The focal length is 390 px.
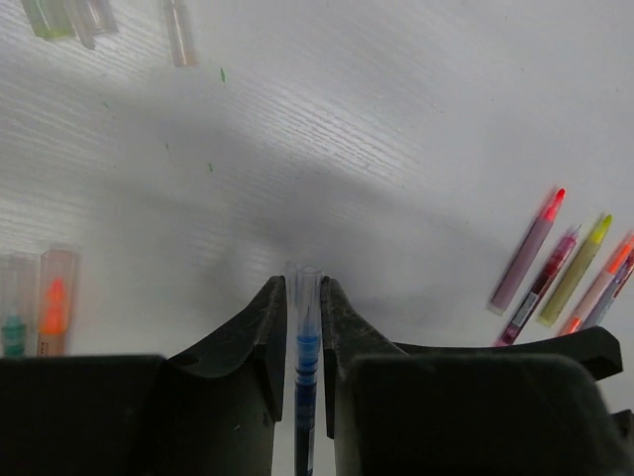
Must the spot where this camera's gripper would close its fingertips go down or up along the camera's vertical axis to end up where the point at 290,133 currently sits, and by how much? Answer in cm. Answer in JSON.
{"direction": "up", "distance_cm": 7.3}

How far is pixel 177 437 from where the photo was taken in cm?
4.3

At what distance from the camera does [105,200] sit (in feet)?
0.59

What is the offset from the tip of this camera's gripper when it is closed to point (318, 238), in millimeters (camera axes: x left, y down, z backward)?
(-5, -19, -77)

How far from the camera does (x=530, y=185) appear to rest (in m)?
0.28

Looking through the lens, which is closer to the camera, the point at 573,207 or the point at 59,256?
the point at 59,256

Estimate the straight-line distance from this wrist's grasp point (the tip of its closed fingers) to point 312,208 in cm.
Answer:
7.8

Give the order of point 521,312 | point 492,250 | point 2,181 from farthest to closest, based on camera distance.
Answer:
point 521,312 → point 492,250 → point 2,181

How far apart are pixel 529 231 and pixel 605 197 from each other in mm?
79

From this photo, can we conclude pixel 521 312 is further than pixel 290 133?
Yes

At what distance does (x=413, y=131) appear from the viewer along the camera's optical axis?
22.6 centimetres

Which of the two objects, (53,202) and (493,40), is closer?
(53,202)

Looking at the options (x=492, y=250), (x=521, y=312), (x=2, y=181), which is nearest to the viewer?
(x=2, y=181)

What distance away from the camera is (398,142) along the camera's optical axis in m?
0.23

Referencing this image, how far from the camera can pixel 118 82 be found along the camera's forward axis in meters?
0.17

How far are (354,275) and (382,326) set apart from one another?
0.163 ft

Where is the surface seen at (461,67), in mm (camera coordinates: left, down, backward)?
(-82, -102, -223)

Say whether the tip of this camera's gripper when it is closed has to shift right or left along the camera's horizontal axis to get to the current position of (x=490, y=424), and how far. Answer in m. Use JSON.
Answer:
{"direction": "right", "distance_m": 0.019}

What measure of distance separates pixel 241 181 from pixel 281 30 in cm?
7.5

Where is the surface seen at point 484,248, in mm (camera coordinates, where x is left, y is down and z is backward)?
(-119, 3, -280)

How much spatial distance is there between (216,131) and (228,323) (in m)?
0.12

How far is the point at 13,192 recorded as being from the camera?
0.17m

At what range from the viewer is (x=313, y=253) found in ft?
0.75

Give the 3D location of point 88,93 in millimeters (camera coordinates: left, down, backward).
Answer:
(98, -63, -163)

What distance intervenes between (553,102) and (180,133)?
0.24 m

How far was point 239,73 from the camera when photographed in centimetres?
18.2

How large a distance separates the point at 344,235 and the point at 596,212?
225 mm
